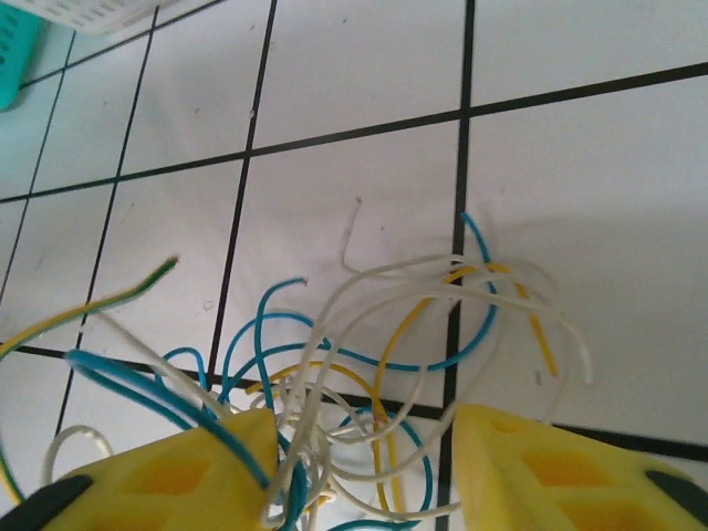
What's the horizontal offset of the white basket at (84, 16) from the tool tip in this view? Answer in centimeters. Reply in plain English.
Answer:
The off-center distance of the white basket at (84, 16) from the gripper centerline is 16.8 cm left.
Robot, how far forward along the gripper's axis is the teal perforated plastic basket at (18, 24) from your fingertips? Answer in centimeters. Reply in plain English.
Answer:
Ignoring sideways offset, the teal perforated plastic basket at (18, 24) is ahead of the fingertips along the tool axis by 30.3 cm.
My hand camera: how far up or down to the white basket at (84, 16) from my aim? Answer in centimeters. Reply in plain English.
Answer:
According to the wrist camera, the white basket at (84, 16) sits relative to the claw's center line at 9.3 cm up.
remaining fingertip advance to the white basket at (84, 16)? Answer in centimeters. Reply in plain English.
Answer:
Along where the gripper points, the separation between its tips and the white basket at (84, 16) is 23.8 cm.
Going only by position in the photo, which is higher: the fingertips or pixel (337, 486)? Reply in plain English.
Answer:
The fingertips are higher in the photo.
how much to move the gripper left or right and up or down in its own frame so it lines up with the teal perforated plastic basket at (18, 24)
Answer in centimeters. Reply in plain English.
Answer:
The in-plane displacement from the gripper axis to the teal perforated plastic basket at (18, 24) amounts to 25.4 cm left and 9.2 cm up.
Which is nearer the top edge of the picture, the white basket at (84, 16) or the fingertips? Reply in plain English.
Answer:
The white basket at (84, 16) is closer to the top edge than the fingertips.
